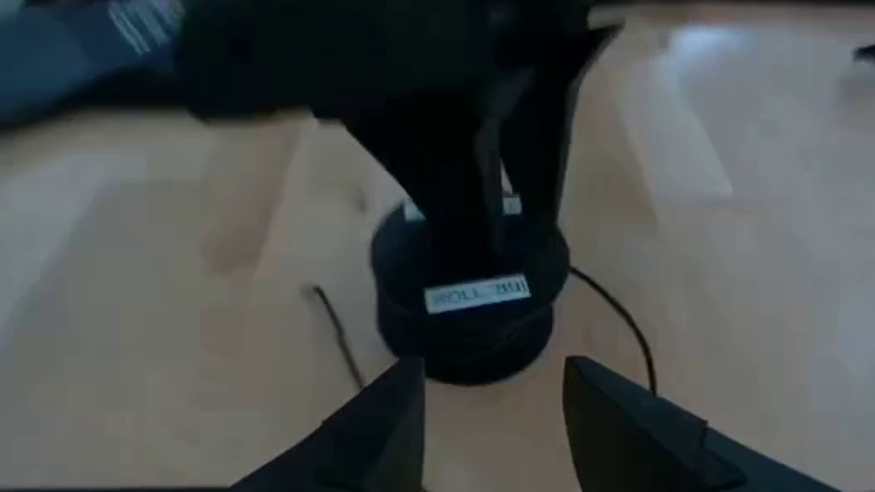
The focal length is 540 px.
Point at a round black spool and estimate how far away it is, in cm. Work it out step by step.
Position in the image: (478, 343)
Edge pixels: (378, 293), (551, 305)
Apparent span = sqrt((551 - 378)^2 + (305 - 293)^2) = 173 px
Real span ≈ 5.6 cm
Distance from the camera = focal length * real span / apparent span = 540 * 5.6 / 173 = 17.5 cm
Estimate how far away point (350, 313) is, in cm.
20.8
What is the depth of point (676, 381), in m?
0.192
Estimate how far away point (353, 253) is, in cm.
22.9
